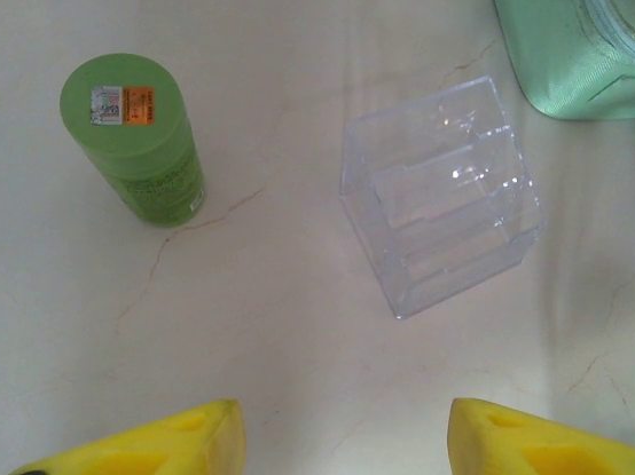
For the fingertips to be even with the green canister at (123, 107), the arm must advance 128 mm.
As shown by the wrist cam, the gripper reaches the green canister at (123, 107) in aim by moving up.
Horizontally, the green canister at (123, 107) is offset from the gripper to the left.
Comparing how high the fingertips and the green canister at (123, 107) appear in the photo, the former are lower.
